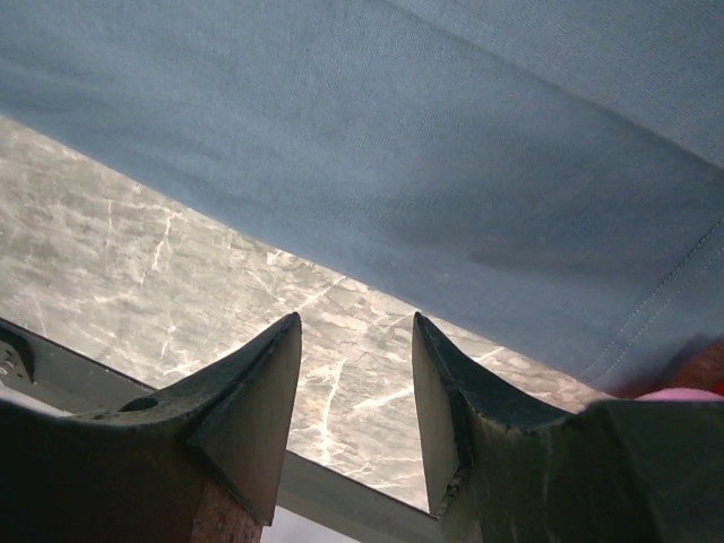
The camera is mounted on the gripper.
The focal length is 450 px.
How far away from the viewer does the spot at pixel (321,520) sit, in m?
Roughly 0.42 m.
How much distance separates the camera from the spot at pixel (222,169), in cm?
18 cm.
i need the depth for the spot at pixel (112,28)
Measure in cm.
The camera is 16 cm from the spot at pixel (112,28).
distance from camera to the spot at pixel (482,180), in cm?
I'd estimate 15 cm.
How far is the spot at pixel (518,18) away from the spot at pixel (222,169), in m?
I'd say 0.12 m.
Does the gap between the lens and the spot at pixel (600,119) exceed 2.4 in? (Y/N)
Y
